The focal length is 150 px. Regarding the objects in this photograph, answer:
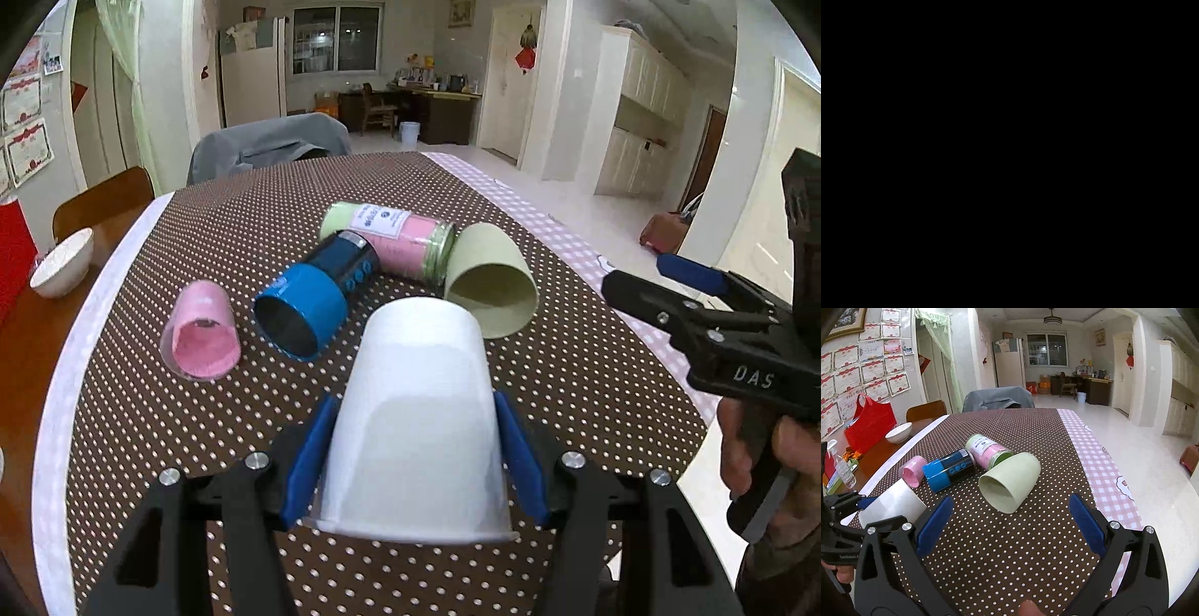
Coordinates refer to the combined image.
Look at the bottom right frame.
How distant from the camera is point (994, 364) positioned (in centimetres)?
328.0

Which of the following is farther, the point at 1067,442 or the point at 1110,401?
the point at 1110,401

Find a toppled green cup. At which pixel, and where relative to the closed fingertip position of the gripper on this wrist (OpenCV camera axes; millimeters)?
[1010, 483], offset (-2, 5, 79)

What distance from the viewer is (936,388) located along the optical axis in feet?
6.762

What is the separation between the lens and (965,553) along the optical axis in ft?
0.595

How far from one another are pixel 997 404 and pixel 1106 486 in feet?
2.826

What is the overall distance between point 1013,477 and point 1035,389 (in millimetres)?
4698

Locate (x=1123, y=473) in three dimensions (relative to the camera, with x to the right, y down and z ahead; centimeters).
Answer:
(118.6, 20.2, 119.0)

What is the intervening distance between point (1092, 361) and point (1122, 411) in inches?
83.03

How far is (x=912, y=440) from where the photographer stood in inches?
21.99

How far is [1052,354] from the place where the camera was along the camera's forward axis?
3.831 meters

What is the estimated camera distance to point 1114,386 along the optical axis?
2691mm

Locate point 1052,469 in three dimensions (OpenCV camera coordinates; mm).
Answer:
(97, 33, 327)

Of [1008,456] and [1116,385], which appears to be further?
[1116,385]

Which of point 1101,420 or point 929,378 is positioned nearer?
point 929,378

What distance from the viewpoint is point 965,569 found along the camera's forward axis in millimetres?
156

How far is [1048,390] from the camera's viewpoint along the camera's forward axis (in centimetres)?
427.1

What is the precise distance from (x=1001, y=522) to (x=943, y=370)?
8.237 ft
